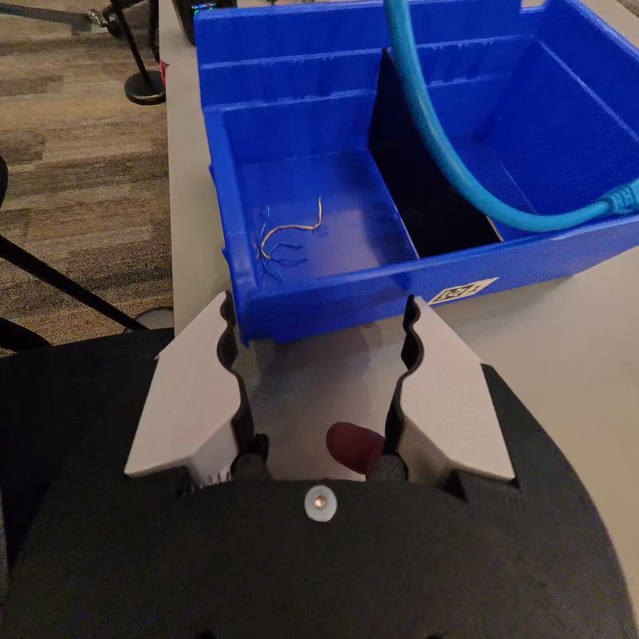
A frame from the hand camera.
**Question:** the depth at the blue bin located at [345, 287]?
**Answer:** Around 12.2 centimeters.

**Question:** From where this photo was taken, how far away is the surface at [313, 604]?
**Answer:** Somewhere near 3.9 centimeters.

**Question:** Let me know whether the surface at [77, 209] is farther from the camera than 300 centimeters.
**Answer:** no

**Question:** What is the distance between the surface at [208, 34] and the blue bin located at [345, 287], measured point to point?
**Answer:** It comes to 19.9 centimeters.

